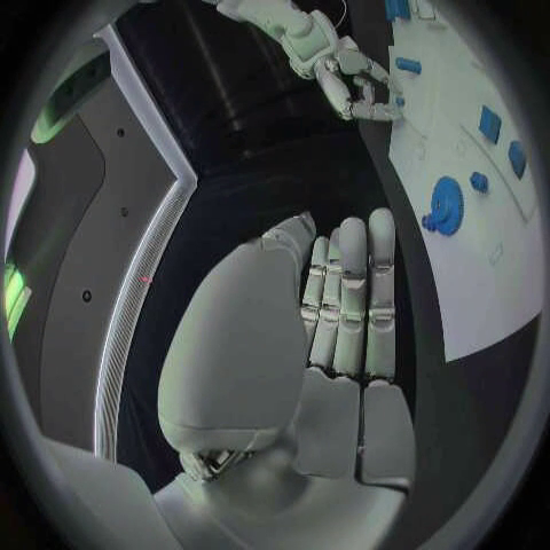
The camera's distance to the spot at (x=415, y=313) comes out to 0.23 m.
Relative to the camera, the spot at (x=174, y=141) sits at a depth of 1.36 m.
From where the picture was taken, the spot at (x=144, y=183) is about 1.15 m away.
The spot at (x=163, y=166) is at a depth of 1.30 m.
